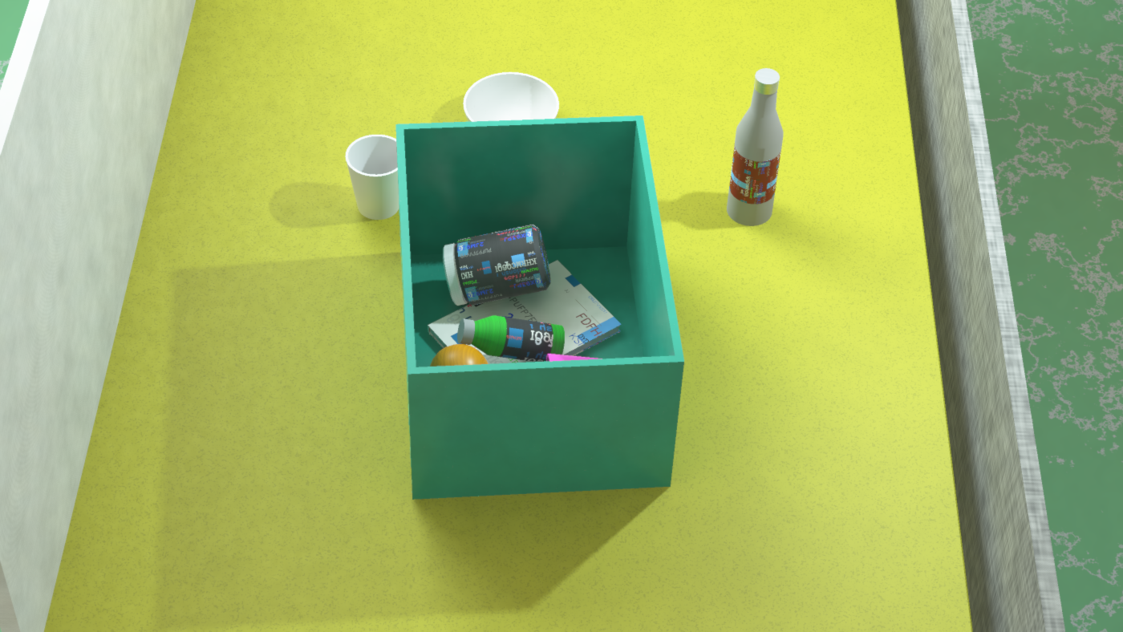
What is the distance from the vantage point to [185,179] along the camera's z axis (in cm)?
274.5

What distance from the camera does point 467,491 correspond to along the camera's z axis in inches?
94.23

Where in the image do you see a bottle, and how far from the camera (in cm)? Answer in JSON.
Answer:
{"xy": [756, 155], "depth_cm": 262.5}

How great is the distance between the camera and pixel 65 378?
2.306 m

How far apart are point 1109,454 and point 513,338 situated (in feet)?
4.419

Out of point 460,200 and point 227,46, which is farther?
point 227,46

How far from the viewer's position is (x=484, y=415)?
2.297 meters

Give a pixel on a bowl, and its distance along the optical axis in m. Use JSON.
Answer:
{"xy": [510, 99], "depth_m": 2.847}

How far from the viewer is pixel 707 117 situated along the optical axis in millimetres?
2858

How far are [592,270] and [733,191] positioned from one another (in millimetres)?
215

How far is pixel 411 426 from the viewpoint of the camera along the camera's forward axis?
7.543ft

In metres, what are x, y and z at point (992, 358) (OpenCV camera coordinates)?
(0.503, 0.050, 2.423)

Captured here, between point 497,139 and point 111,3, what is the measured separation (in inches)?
19.09

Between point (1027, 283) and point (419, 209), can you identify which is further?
point (1027, 283)

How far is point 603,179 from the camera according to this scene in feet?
8.492

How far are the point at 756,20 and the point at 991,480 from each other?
89.2 cm

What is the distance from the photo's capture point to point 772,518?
2393mm

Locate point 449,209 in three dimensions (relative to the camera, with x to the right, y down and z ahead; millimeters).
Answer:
(-140, -133, 2604)

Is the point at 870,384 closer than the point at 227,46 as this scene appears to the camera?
Yes
